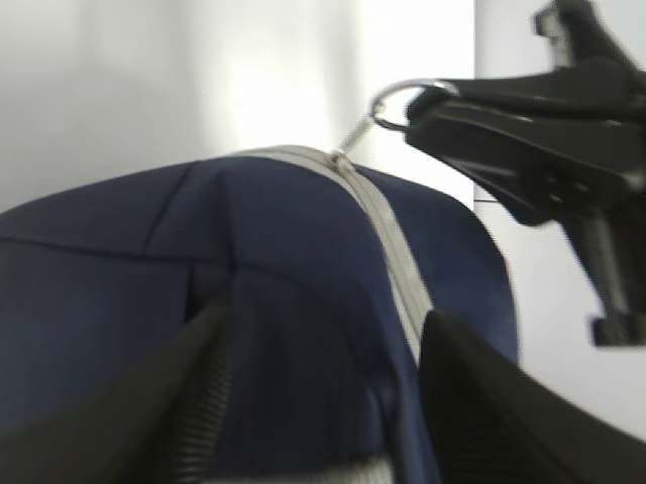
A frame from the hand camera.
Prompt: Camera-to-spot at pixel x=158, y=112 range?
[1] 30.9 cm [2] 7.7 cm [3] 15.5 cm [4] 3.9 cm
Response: 1

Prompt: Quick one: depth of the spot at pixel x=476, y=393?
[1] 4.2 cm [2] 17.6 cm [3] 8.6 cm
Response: 3

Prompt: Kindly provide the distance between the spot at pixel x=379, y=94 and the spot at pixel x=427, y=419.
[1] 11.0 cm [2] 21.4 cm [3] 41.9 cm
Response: 3

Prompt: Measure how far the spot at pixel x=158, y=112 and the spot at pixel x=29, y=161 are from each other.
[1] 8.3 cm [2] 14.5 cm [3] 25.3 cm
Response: 1

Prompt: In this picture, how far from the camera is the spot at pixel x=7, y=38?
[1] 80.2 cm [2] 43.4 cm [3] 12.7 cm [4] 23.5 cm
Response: 4

